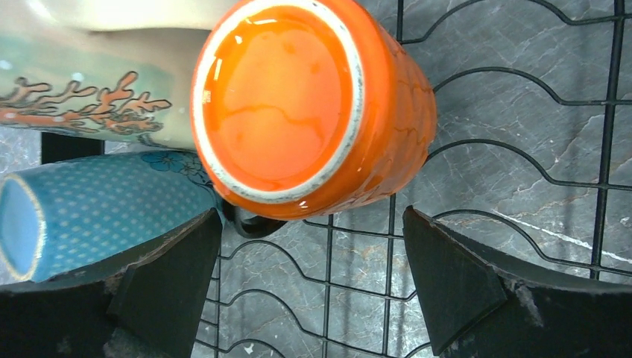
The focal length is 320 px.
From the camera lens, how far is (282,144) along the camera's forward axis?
0.11 metres

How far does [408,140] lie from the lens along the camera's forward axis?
4.81 inches

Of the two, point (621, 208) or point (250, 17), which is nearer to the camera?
point (250, 17)

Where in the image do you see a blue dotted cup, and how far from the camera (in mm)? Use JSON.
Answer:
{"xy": [97, 216], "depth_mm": 159}

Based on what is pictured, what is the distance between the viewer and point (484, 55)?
17.7 centimetres

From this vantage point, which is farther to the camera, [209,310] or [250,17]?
[209,310]

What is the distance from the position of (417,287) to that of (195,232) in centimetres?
8.9

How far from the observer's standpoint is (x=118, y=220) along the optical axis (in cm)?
16.6

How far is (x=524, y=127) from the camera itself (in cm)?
16.9

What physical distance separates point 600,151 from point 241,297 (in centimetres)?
24.8

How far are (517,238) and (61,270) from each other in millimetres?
233

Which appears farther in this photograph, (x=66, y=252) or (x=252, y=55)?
(x=66, y=252)

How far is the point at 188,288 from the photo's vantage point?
111 mm

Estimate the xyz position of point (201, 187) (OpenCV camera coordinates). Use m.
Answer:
(-0.074, 0.005, 0.211)

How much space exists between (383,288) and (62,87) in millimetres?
198

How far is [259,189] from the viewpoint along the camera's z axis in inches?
4.38

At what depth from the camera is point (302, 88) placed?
0.346 ft

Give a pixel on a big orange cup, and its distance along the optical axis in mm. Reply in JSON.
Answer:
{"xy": [313, 104], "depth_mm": 103}

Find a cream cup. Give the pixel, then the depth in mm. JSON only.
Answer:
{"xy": [89, 97], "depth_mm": 143}

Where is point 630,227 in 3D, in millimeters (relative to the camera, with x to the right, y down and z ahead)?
(150, 23, 152)
